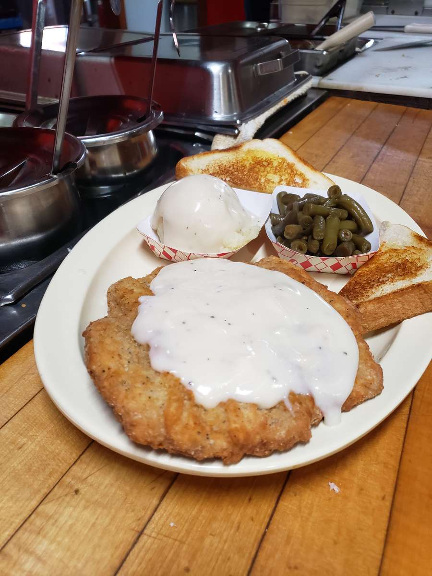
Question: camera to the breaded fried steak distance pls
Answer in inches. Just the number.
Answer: 14.4

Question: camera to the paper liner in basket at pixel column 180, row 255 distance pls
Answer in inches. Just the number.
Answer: 19.4

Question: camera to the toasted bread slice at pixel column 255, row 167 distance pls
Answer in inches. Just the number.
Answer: 24.1

